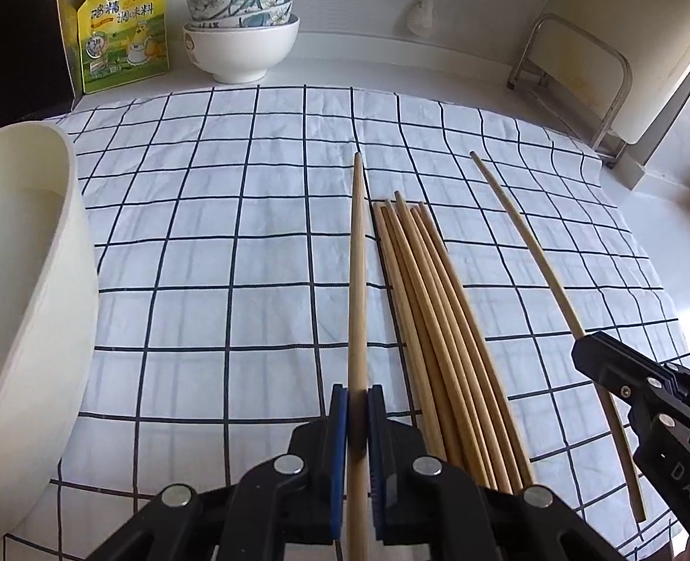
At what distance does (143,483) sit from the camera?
130 mm

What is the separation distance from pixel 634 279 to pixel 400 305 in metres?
0.257

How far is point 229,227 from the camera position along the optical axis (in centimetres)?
22.9

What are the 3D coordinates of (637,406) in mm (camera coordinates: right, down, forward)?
(114, 47, 99)

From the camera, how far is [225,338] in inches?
7.18

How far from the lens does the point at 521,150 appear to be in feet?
1.160

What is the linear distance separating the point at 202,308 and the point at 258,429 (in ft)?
0.246

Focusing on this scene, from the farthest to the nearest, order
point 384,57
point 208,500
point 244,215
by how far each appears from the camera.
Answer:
point 384,57 → point 244,215 → point 208,500

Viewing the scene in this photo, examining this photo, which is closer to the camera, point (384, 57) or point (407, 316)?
point (407, 316)

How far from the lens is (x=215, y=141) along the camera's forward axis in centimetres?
28.5

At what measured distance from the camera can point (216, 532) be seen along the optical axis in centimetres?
6.0

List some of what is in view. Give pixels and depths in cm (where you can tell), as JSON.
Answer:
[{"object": "checked cloth", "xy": [239, 276], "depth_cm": 20.6}, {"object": "white oval bin", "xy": [5, 322]}, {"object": "yellow-green pouch", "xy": [121, 29]}]

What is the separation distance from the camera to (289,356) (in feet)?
0.595

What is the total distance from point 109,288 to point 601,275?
0.380m

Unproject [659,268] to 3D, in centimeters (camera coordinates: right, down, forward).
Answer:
(36.4, -2.3, 29.9)

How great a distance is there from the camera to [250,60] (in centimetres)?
32.9

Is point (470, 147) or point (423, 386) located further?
point (470, 147)

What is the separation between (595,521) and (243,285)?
257mm
